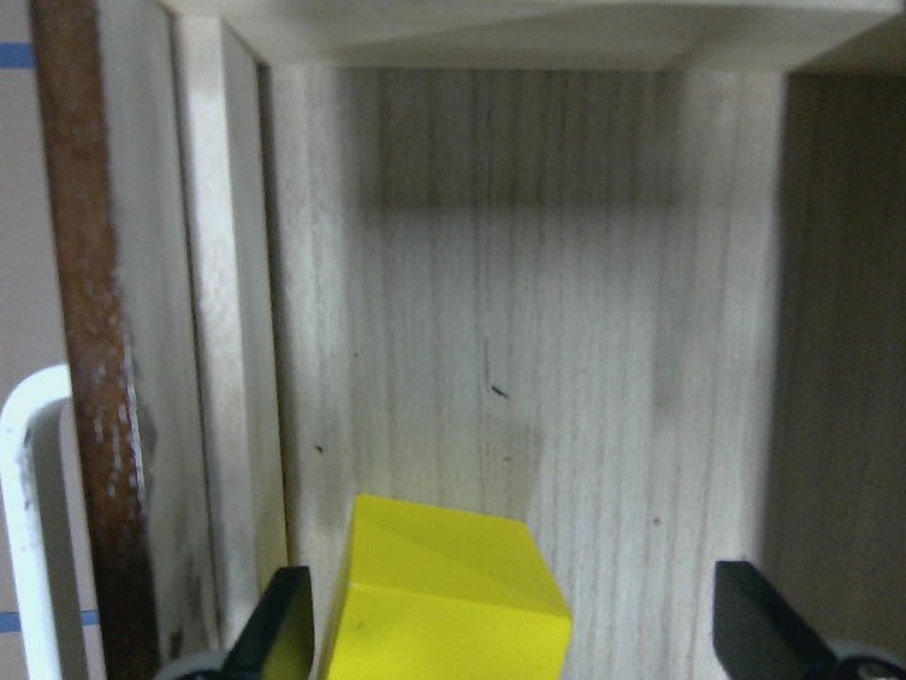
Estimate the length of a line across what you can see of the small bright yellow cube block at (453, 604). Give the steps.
True size ≈ 4.9 cm
Opposite edges: (345, 587), (571, 624)
Apparent size = sqrt((571 - 345)^2 + (624 - 587)^2) = 229 px
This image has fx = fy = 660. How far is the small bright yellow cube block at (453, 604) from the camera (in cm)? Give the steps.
Distance from the camera = focal length * true size / apparent size = 660 * 4.9 / 229 = 14.1 cm
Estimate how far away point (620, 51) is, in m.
0.155
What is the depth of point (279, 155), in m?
0.167
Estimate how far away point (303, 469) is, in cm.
18.1
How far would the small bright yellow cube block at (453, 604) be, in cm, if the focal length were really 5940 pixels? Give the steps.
Distance from the camera = focal length * true size / apparent size = 5940 * 4.9 / 229 = 127.1 cm
